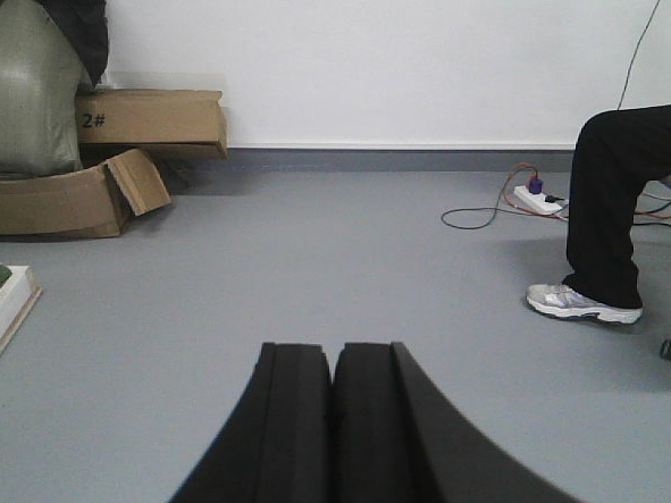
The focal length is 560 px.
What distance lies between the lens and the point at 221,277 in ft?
5.806

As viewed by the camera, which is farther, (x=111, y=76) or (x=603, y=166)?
(x=111, y=76)

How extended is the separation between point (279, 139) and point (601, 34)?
4.387ft

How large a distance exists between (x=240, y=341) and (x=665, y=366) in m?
1.114

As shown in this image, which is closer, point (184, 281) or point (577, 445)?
point (577, 445)

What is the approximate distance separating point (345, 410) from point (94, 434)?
4.286 ft

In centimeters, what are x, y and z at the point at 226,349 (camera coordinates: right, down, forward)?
(-28.6, 25.6, 148.4)

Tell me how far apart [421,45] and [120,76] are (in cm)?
119.4

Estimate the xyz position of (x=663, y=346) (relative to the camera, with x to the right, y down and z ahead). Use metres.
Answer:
(0.861, 0.250, 1.502)

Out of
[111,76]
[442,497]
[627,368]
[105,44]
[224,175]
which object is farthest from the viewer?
[224,175]

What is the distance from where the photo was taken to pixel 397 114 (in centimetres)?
234.6

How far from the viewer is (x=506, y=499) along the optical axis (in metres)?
0.076

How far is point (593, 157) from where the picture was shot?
150.6 centimetres

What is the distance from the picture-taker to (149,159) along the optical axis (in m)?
2.095

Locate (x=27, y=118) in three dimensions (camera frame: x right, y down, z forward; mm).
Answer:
(-945, -409, 1722)

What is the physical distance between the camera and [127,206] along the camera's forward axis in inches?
79.81

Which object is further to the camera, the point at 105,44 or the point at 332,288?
the point at 105,44

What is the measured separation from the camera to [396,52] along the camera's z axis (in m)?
2.198

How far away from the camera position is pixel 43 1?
1.825 m

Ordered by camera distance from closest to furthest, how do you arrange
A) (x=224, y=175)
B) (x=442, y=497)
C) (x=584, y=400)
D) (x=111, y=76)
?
(x=442, y=497) → (x=584, y=400) → (x=111, y=76) → (x=224, y=175)

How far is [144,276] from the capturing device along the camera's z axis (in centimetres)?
176.6

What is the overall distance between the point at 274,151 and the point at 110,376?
1297 mm

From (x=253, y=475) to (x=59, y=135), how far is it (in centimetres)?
194.4
